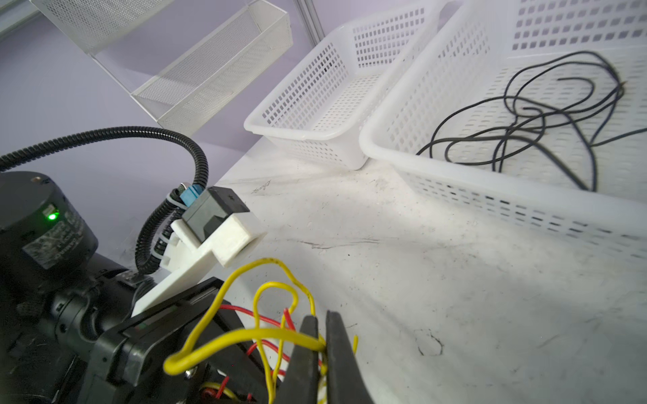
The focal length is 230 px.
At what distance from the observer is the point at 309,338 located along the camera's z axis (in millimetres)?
76

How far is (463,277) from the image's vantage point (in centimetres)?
21.8

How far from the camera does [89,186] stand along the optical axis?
46.6cm

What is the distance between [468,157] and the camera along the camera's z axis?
0.28 metres

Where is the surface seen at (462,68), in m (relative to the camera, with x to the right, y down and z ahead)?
(0.203, -0.168, 0.322)

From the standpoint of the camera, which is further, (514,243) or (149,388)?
(514,243)

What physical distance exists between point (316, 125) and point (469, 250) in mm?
378

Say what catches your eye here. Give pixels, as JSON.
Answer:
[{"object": "yellow cable", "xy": [244, 336]}]

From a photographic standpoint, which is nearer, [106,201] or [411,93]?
[411,93]

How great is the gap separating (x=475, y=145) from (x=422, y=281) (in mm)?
177

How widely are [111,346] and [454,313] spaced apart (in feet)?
0.81

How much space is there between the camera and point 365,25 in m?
0.49

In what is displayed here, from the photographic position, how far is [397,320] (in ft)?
0.72

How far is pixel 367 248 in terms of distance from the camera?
0.921 ft

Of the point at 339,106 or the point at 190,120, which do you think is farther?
the point at 339,106

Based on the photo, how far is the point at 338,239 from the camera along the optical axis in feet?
1.01

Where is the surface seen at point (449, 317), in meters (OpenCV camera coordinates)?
(0.116, 0.103, 0.204)

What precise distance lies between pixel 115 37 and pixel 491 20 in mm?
565
